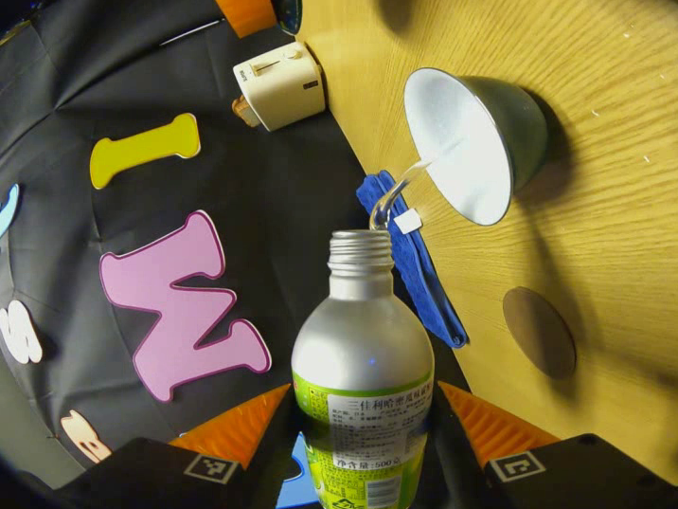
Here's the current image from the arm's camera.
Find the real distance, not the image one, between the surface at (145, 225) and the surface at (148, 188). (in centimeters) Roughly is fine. 11cm
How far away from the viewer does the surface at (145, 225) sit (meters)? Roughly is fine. 0.61m
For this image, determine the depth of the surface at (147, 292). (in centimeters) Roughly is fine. 55cm
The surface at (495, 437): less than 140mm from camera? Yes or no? yes
